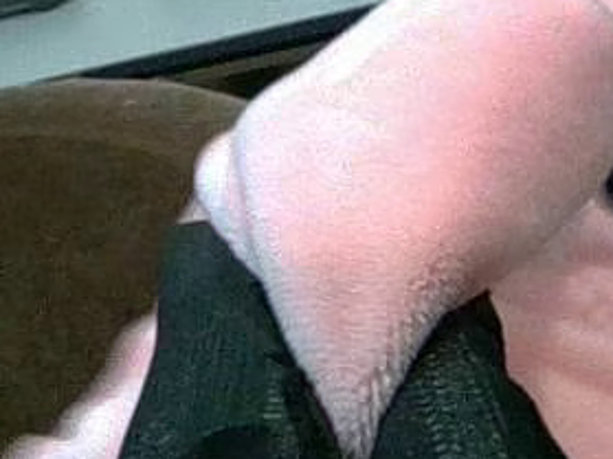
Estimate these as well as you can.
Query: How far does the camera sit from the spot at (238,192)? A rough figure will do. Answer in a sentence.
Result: Judging by eye, the spot at (238,192) is 8 centimetres from the camera.
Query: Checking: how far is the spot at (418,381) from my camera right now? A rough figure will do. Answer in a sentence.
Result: The camera sees the spot at (418,381) at a depth of 7 centimetres.
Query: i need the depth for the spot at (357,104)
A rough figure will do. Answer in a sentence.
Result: The camera's distance to the spot at (357,104) comes out to 8 centimetres.
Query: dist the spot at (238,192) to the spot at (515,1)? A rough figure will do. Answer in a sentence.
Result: The estimated distance from the spot at (515,1) to the spot at (238,192) is 3 centimetres.
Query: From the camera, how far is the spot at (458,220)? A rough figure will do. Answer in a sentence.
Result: From the lens, the spot at (458,220) is about 7 centimetres away.
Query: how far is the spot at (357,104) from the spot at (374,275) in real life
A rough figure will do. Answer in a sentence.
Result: The real-world distance between the spot at (374,275) and the spot at (357,104) is approximately 2 centimetres.
